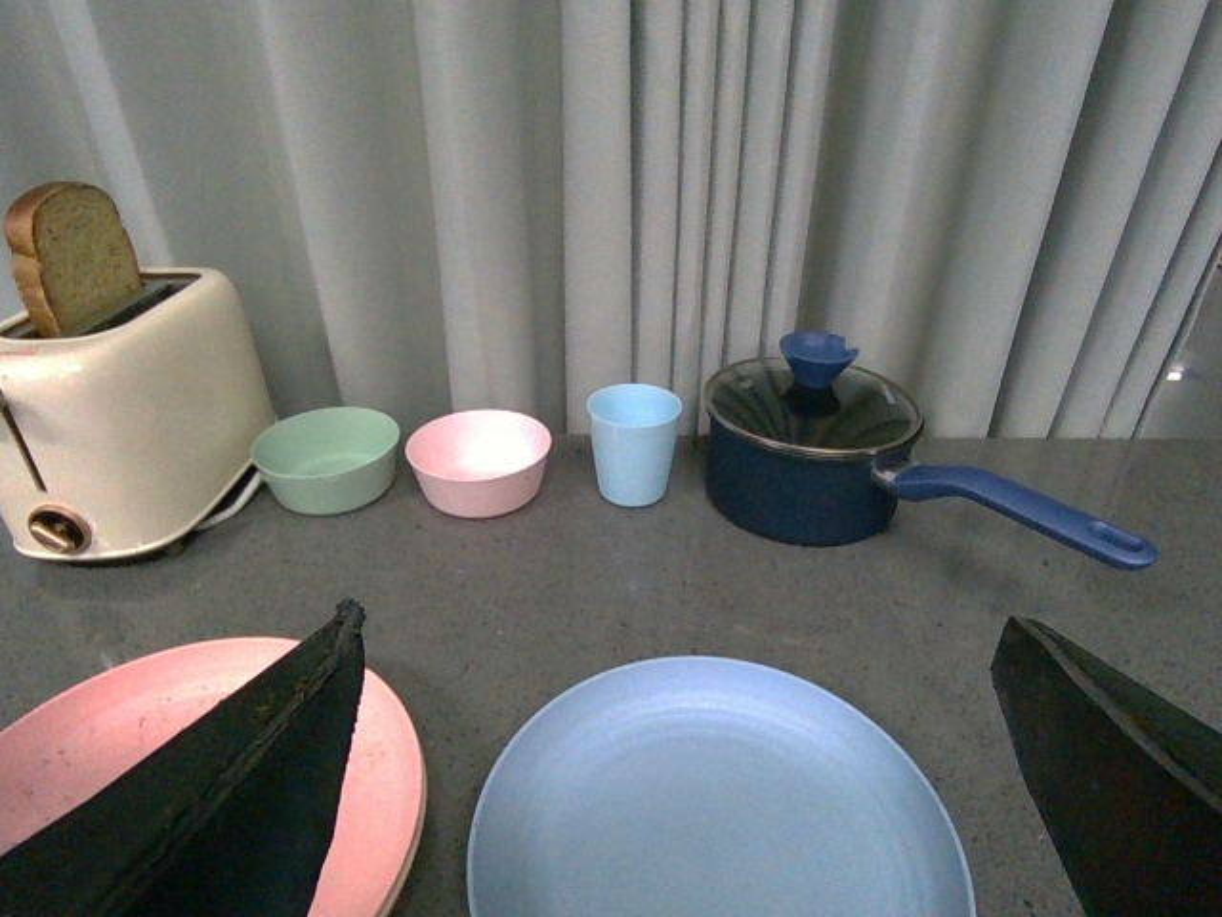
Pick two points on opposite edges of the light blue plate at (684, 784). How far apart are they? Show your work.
True size: about 21.6 cm
Opposite edges: (484, 787), (930, 787)
Apparent size = 930 - 484 = 446 px
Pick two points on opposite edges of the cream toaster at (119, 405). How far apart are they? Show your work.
True size: about 15.5 cm
Opposite edges: (96, 328), (163, 547)
Apparent size = sqrt((163 - 96)^2 + (547 - 328)^2) = 229 px
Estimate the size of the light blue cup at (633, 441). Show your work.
True size: about 10.3 cm
Opposite edges: (633, 384), (633, 507)
Apparent size = 507 - 384 = 123 px
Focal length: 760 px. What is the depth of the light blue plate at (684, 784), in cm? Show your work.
Depth = focal length * true size / apparent size = 760 * 21.6 / 446 = 36.8 cm
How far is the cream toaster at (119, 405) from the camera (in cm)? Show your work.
Depth = focal length * true size / apparent size = 760 * 15.5 / 229 = 51.4 cm
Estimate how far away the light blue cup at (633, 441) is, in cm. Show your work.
Depth = focal length * true size / apparent size = 760 * 10.3 / 123 = 63.6 cm
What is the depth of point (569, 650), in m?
0.480
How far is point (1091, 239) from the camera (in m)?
0.619
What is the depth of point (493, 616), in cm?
50.6
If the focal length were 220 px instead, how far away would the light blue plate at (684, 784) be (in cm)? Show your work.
Depth = focal length * true size / apparent size = 220 * 21.6 / 446 = 10.7 cm
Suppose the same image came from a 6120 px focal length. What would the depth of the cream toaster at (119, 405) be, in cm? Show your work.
Depth = focal length * true size / apparent size = 6120 * 15.5 / 229 = 414.2 cm
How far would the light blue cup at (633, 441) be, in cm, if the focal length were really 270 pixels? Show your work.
Depth = focal length * true size / apparent size = 270 * 10.3 / 123 = 22.6 cm
